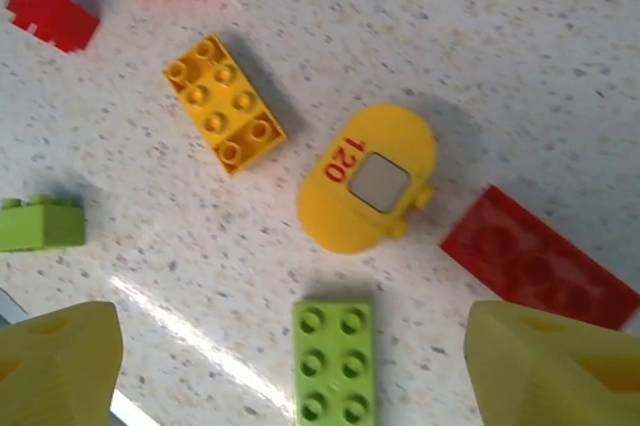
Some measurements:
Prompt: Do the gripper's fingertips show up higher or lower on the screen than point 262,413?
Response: higher

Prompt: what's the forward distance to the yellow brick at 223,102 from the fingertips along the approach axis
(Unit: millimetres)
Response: 143 mm

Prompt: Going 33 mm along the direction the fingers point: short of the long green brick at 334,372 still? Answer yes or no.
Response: yes

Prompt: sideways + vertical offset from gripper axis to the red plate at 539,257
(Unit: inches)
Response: right by 3.6 in, down by 1.9 in

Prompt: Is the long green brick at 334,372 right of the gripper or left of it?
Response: right

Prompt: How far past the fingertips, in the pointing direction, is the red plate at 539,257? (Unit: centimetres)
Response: 7.8 cm

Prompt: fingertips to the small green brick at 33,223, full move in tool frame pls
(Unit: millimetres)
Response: left by 115 mm, down by 61 mm, forward by 117 mm

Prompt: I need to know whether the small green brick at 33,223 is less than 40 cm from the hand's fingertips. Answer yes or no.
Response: yes

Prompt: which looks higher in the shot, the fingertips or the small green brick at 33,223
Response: the small green brick at 33,223

